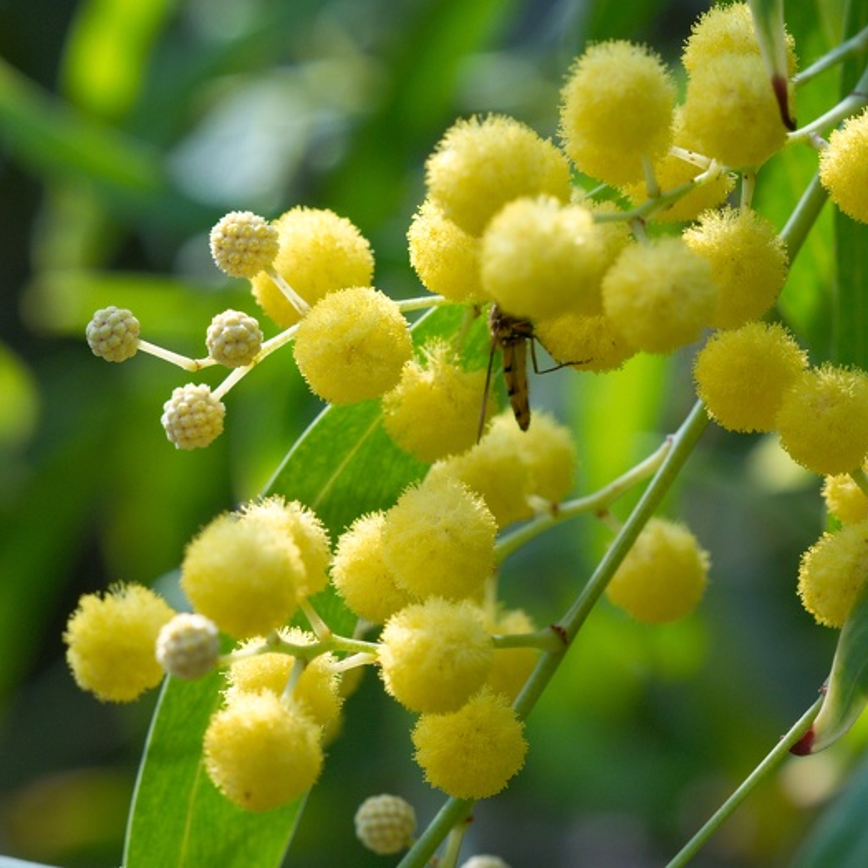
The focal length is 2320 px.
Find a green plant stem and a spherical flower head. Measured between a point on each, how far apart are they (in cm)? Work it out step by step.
Green plant stem: pixel (582, 504), depth ≈ 16.4 cm
Spherical flower head: pixel (492, 169), depth ≈ 14.2 cm
Difference across the image ≈ 2.3 cm
Depth difference = 16.4 − 14.2 = 2.2 cm
Total distance = √(difference across the image² + depth difference²) = √(2.3² + 2.2²) = 3.2 cm
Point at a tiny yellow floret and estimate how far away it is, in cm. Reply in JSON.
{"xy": [617, 110], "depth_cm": 14.3}
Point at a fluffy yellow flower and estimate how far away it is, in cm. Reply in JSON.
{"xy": [116, 641], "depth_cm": 14.7}
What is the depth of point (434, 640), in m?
0.143
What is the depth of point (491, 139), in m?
0.143
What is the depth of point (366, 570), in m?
0.155
